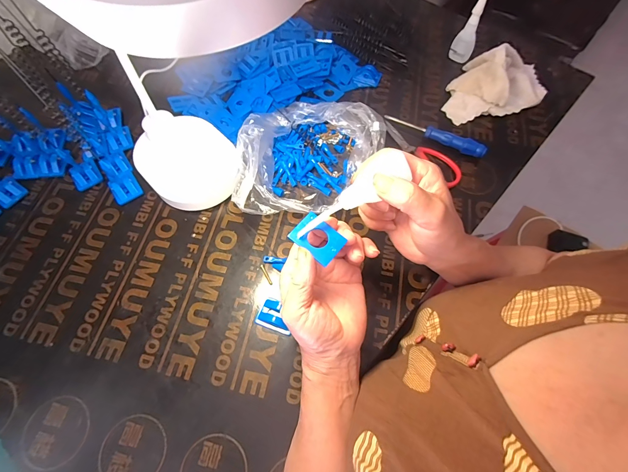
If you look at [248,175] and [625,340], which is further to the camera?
[248,175]

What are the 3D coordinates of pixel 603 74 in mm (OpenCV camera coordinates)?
(1450, -805, 1536)

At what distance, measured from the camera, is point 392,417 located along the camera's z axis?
0.232 m

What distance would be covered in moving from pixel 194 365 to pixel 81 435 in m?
0.120

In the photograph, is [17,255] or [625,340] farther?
[17,255]

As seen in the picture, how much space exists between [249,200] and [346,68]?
310 mm

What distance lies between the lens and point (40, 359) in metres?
0.334

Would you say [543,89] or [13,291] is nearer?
[13,291]

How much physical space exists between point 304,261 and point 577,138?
1.851 metres

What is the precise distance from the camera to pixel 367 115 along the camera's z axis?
423 millimetres

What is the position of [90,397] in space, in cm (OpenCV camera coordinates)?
(-23.2, 16.7, 31.9)

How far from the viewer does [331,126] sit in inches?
18.04

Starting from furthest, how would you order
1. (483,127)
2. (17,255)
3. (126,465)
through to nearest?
(483,127) → (17,255) → (126,465)

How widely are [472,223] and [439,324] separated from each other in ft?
0.557

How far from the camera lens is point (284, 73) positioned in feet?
1.670

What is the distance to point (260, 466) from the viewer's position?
0.295m

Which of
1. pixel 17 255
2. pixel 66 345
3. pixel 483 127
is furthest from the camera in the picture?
pixel 483 127

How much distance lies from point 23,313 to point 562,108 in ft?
2.626

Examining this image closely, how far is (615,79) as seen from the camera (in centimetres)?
153.7

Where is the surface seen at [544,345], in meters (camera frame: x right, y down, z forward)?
(0.151, 0.072, 0.201)

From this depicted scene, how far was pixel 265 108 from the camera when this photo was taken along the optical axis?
0.480m

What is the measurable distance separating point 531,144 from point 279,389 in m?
0.484

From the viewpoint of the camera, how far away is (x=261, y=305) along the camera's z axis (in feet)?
1.172
